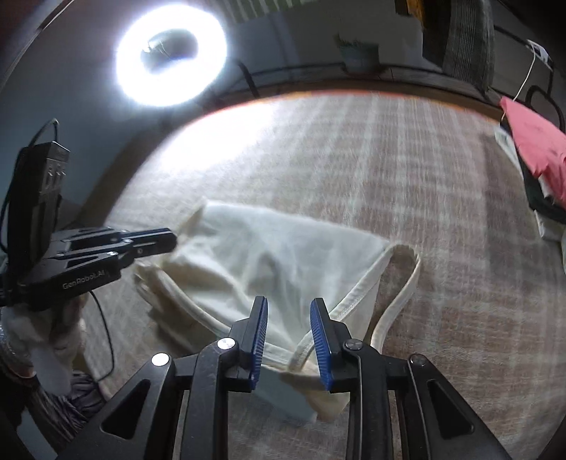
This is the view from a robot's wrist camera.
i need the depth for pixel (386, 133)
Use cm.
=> 23.1 cm.
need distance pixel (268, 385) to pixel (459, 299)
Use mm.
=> 159 mm.
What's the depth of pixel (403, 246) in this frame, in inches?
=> 6.3 in.
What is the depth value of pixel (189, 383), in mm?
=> 62 mm.
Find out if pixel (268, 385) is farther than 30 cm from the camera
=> No.
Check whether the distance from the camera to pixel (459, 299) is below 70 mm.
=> No.
